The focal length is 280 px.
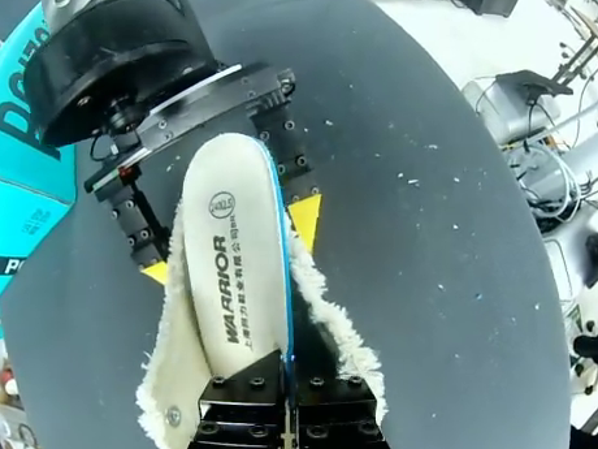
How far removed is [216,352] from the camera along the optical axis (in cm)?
11.0

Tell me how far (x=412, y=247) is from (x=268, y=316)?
11.7 cm

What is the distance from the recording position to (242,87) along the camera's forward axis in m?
0.118

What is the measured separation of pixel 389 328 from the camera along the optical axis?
16.6cm

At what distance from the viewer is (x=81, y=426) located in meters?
0.166

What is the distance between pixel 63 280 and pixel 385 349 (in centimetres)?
31.0

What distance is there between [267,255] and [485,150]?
0.203 meters

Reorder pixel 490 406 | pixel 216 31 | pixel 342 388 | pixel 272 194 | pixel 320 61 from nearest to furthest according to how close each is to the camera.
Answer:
pixel 342 388
pixel 272 194
pixel 490 406
pixel 320 61
pixel 216 31

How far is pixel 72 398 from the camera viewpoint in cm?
17.4

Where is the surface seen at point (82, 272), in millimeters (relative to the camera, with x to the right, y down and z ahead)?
(-209, 40, 203)

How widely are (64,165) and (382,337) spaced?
0.345m

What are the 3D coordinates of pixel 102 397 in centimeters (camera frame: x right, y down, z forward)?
(-18.9, 16.0, 17.3)

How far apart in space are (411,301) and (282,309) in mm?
107

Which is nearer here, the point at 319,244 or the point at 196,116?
the point at 196,116

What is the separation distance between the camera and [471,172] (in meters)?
0.184

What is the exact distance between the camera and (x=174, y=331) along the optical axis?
102mm

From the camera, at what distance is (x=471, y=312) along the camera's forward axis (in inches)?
6.36

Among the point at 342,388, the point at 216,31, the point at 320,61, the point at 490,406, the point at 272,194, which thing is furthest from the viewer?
the point at 216,31

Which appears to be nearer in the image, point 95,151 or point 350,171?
point 350,171

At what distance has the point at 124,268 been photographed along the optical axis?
0.198 m

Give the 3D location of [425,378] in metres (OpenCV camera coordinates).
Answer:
(0.090, 0.104, 0.155)

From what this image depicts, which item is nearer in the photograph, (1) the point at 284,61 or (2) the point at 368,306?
(2) the point at 368,306

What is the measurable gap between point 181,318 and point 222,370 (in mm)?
31
